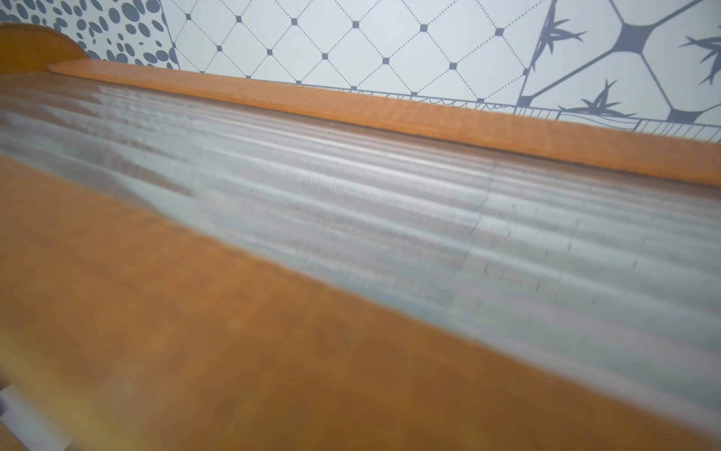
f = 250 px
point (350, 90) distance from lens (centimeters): 28.9
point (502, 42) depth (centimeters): 23.3
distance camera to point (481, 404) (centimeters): 3.5
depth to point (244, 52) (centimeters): 29.8
